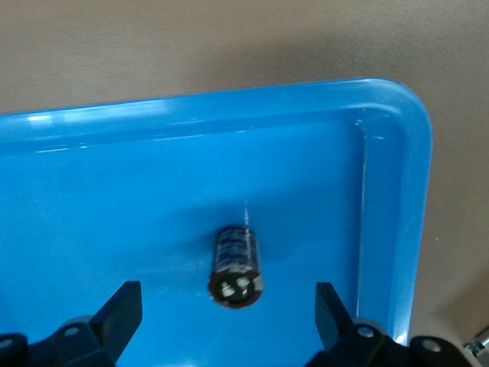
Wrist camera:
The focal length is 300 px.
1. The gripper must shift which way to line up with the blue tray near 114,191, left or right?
Left
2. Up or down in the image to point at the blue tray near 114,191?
Up
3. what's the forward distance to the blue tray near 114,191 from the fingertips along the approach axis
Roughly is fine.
3 centimetres
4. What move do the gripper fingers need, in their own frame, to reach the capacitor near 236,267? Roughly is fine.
0 centimetres to the right, 2 centimetres up, 1 centimetre back
